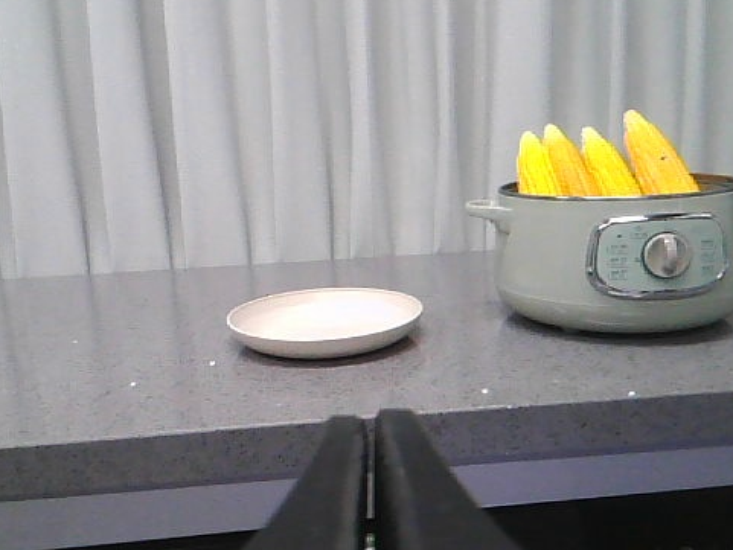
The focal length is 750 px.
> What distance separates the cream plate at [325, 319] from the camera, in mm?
Estimated at 787 mm.
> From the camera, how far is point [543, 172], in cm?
Maybe 78.9 cm.
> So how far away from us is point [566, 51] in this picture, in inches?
44.7 in, roughly.
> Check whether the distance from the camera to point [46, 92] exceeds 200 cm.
No.
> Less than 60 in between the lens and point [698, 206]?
Yes.
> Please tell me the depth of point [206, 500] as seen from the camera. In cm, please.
Looks like 56.3 cm.
